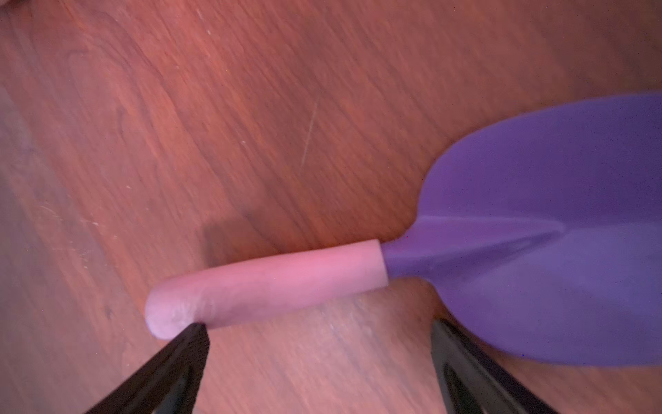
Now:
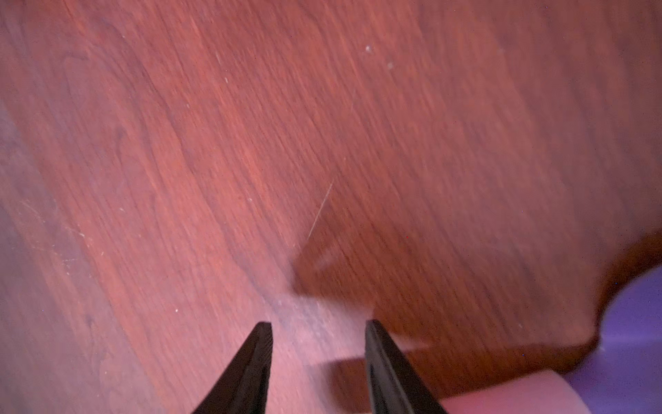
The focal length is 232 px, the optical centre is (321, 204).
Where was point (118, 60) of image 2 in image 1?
[113, 44]
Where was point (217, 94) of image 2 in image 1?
[202, 48]
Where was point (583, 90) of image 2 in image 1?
out of view
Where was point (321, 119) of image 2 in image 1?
[298, 43]
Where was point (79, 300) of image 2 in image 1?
[98, 292]
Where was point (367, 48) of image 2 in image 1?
out of view
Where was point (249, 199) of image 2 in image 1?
[242, 141]
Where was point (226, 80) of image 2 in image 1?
[208, 32]
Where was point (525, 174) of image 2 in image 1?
[503, 38]
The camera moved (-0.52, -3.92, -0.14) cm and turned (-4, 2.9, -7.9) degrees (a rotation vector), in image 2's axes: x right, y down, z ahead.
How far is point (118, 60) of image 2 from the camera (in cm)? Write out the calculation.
Match in image 1: (113, 44)
Lens distortion: small, but non-square pixels can throw off triangulation
Depth: about 11.9 cm
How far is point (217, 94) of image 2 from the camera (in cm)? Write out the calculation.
Match in image 1: (202, 48)
Lens distortion: small, but non-square pixels can throw off triangulation
Depth: about 10.6 cm
